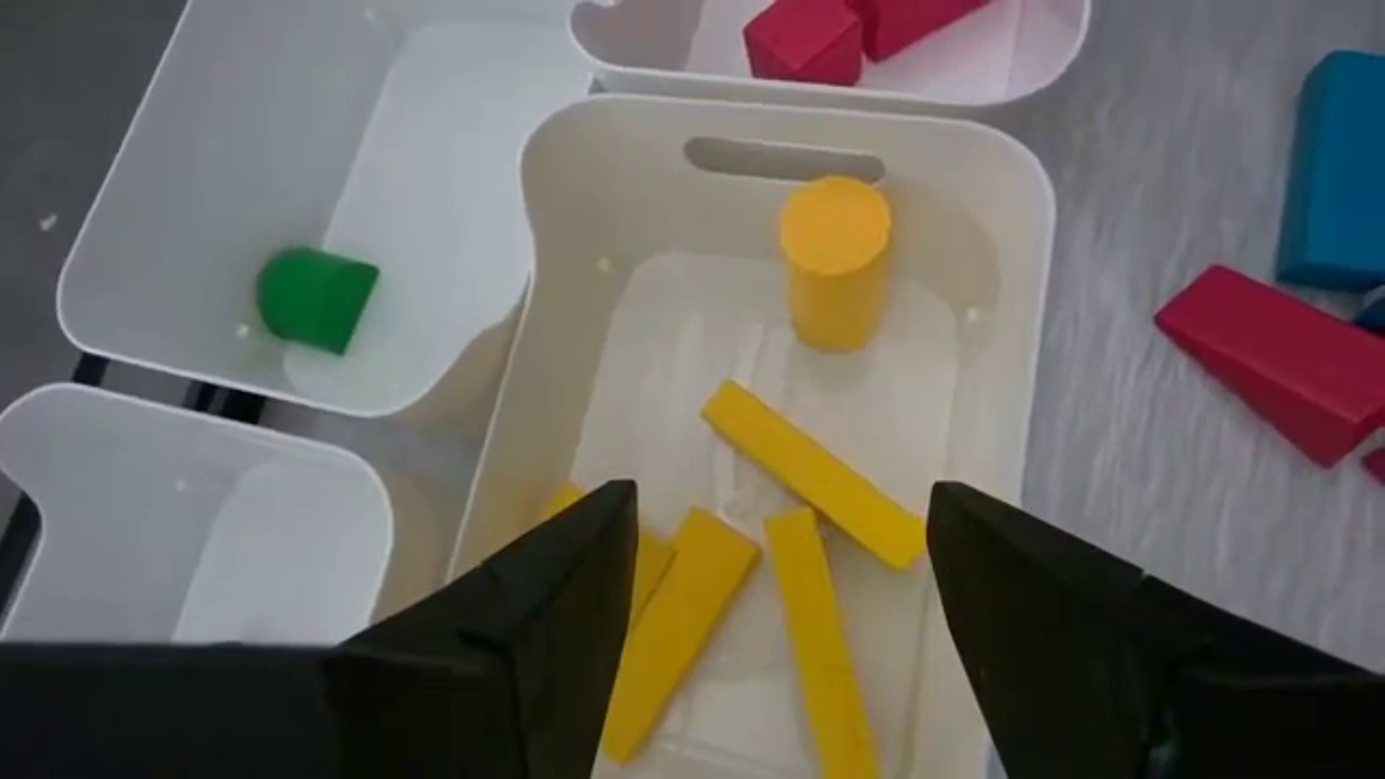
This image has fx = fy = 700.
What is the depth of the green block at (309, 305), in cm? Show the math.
Real size ~ 3.7 cm
Edges: (299, 343), (325, 251)
Size in pixels = sqrt((325 - 299)**2 + (343 - 251)**2) = 96 px
Distance = focal length * real size / size in pixels = 700 * 3.7 / 96 = 27.0 cm
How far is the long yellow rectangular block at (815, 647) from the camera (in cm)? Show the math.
Real size ~ 1.5 cm
Edges: (794, 653), (847, 640)
Size in pixels = sqrt((847 - 794)**2 + (653 - 640)**2) = 55 px
Distance = focal length * real size / size in pixels = 700 * 1.5 / 55 = 19.1 cm
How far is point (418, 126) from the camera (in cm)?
29.9
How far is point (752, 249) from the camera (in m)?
0.25
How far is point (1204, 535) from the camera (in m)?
0.21
